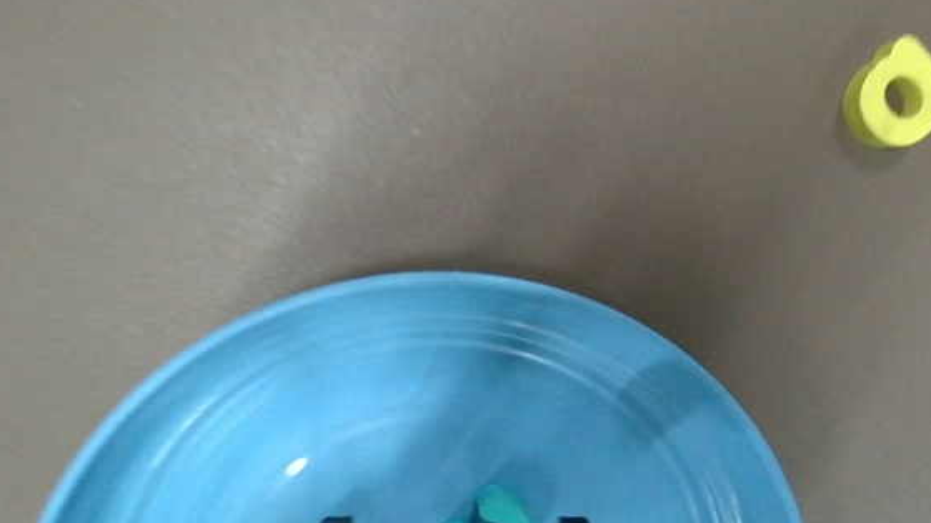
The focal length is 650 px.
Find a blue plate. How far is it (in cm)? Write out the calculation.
Location: (368, 398)
Edges: (60, 485), (786, 485)
Apparent size = 786 − 60 = 726 px
Actual size ≈ 17.1 cm
Distance from the camera = focal length × actual size ÷ apparent size = 650 × 17.1 ÷ 726 = 15.3 cm
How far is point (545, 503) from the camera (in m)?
0.177
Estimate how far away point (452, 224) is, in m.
0.171
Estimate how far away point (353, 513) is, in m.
0.173
